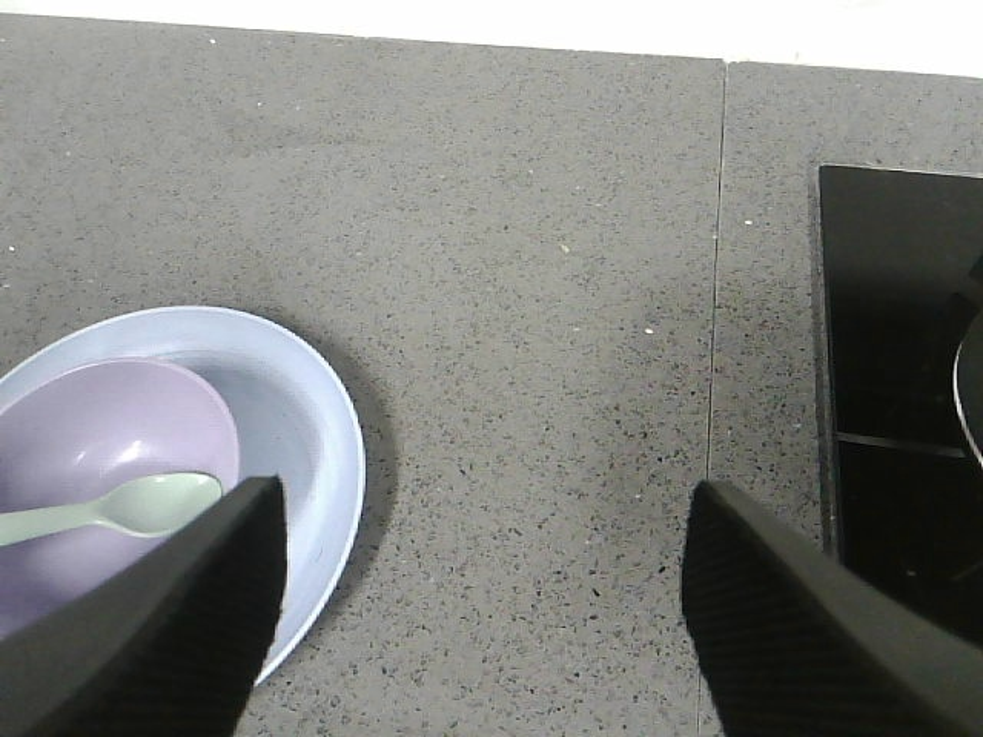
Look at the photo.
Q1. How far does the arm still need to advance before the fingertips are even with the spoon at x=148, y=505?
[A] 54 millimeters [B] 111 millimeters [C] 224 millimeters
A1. [C]

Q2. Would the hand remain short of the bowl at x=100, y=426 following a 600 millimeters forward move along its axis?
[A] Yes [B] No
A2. [B]

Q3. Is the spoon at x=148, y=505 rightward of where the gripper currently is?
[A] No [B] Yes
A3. [A]

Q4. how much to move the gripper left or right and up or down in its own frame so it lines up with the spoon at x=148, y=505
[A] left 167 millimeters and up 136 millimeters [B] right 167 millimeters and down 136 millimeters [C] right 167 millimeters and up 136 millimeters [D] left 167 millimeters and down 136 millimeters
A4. [D]

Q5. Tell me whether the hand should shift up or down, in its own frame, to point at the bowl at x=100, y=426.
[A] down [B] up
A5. [A]

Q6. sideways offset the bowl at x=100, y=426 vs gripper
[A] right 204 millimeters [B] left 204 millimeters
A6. [B]

